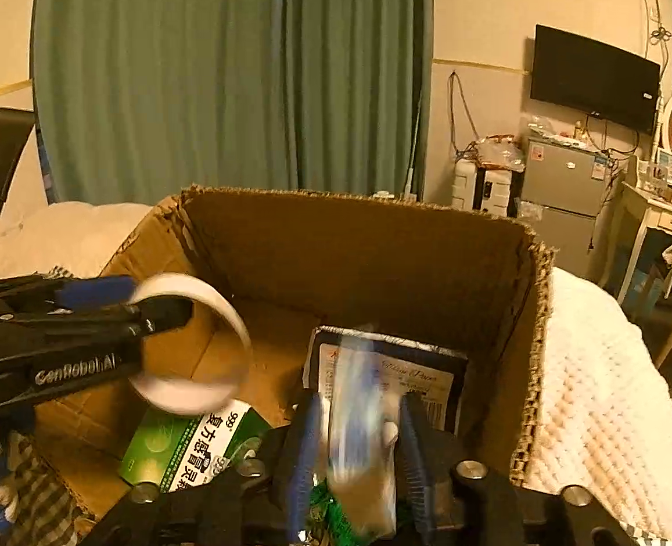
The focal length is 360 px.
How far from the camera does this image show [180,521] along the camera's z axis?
0.060 metres

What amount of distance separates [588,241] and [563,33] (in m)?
1.064

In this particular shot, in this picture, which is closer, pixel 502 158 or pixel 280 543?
pixel 280 543

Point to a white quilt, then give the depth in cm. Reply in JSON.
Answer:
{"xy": [605, 395], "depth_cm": 22.1}

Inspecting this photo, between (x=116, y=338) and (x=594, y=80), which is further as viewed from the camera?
(x=594, y=80)

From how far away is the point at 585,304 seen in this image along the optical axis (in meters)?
0.332

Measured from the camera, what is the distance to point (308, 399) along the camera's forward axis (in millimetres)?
109

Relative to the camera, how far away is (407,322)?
10.98 inches

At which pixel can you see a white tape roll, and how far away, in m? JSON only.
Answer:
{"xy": [193, 342], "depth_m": 0.297}

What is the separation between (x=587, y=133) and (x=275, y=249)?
185.1 centimetres

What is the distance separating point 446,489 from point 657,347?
6.137 ft

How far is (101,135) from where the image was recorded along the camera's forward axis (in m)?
1.004

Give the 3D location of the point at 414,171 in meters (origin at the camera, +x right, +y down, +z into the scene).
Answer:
(0.445, -0.589, 1.971)

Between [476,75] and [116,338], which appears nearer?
[116,338]

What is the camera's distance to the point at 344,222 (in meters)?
0.236

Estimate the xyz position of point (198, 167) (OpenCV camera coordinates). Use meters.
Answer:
(-0.647, -0.502, 1.547)

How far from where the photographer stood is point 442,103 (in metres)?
1.719

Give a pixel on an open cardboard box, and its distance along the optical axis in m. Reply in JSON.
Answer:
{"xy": [361, 244], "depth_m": 0.243}

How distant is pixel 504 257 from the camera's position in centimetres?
20.3

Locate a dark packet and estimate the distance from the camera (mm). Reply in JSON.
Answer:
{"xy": [419, 377], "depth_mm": 234}

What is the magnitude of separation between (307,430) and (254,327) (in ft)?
0.805
